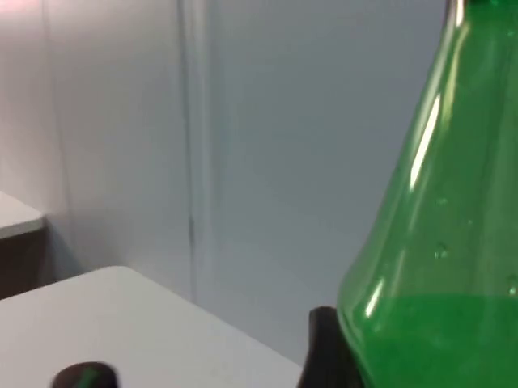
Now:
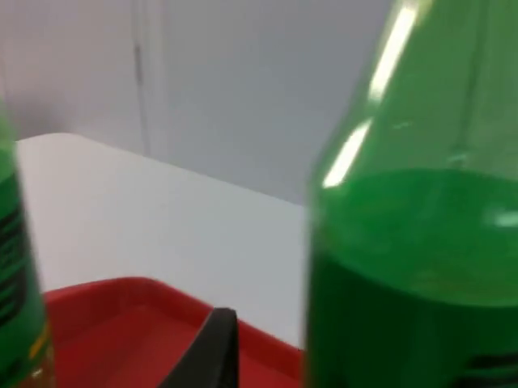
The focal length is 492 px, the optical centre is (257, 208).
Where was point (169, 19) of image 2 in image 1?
[240, 218]
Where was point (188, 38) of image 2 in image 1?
[253, 236]
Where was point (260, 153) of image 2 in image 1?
[306, 339]
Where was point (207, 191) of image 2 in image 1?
[258, 364]
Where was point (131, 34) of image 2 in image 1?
[207, 218]
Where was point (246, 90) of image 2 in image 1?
[298, 289]
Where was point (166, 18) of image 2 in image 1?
[237, 217]
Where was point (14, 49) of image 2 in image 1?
[104, 196]
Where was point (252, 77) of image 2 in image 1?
[304, 280]
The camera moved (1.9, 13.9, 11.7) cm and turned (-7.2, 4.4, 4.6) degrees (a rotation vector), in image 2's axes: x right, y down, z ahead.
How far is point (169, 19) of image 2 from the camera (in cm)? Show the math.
Same point in image 1: (240, 218)
Lens distortion: small
With the camera's turn undone = (240, 218) rotated by (7.2, -4.4, -4.6) degrees = (200, 159)
Disparity in y = 159 - 19 = 140 px
Pixels from centre = 159 - 208 = -49 px
Depth = (focal length * move down - pixels from centre * move ahead) / disparity = (492 * 13.9 - (-49) * 11.7) / 140 = (6838.8 - (-573.3)) / 140 = 7412.1 / 140 = 52.9 cm
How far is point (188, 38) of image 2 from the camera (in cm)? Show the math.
Same point in image 1: (253, 236)
Lens distortion: small
With the camera's turn undone = (253, 236) rotated by (7.2, -4.4, -4.6) degrees = (215, 176)
Disparity in y = 176 - 38 = 138 px
Pixels from centre = 176 - 208 = -32 px
Depth = (focal length * move down - pixels from centre * move ahead) / disparity = (492 * 13.9 - (-32) * 11.7) / 138 = (6838.8 - (-374.4)) / 138 = 7213.2 / 138 = 52.3 cm
